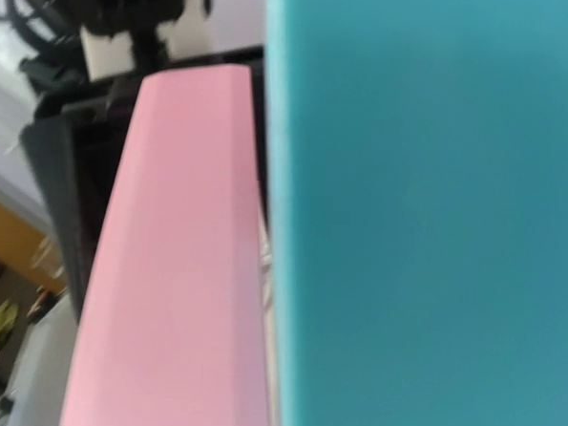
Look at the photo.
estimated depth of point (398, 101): 7.0 cm
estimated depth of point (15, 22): 29.8 cm
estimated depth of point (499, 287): 6.6 cm
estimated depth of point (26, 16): 30.1 cm
